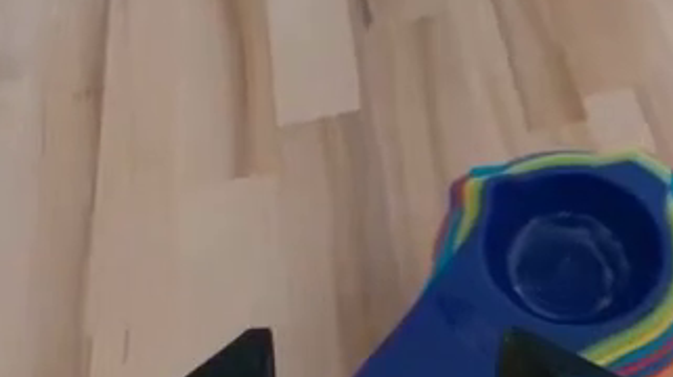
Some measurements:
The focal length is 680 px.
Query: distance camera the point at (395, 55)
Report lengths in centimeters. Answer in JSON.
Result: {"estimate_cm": 34.0}
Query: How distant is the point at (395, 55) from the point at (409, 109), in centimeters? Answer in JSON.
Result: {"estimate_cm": 3.5}
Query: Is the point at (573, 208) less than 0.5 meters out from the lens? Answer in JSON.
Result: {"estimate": true}
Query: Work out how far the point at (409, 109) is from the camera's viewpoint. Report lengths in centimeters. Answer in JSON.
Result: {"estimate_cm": 32.0}
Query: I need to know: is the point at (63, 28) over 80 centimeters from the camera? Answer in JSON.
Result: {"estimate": false}
